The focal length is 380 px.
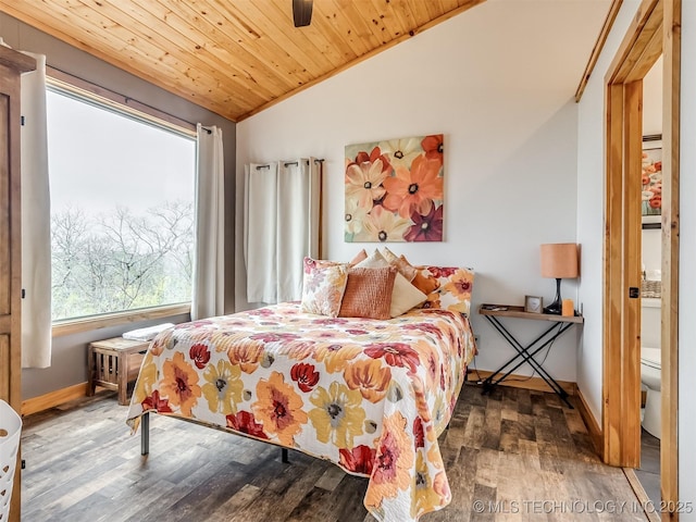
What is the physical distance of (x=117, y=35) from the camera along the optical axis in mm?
2697

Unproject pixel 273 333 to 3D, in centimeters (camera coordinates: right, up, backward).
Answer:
(-38, -37, -195)

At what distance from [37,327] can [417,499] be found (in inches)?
100

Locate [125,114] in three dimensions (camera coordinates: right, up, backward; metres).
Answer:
(-1.85, 1.22, -3.14)

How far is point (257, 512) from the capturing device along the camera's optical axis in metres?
1.59

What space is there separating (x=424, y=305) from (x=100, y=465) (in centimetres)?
224

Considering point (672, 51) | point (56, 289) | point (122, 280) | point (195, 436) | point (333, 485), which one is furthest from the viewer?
point (122, 280)

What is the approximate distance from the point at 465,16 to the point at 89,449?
418 cm

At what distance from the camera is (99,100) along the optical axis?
2.90 m

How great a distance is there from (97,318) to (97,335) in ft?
0.47

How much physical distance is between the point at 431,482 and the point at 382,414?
29 centimetres

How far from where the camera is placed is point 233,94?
377 cm

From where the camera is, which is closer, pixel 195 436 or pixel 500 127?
pixel 195 436

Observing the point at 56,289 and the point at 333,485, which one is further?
the point at 56,289

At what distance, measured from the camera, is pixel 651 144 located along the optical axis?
2742mm

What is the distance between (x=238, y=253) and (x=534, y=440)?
10.8 feet

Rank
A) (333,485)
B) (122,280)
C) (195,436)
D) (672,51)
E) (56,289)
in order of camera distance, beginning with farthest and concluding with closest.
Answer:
(122,280), (56,289), (195,436), (333,485), (672,51)

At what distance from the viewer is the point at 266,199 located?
160 inches

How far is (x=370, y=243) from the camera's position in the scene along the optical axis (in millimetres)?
3633

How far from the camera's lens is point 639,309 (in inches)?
75.6

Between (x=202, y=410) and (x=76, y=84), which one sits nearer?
(x=202, y=410)

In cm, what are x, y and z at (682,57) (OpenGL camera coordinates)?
(104, 63, -117)

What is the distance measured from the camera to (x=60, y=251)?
8.94 ft
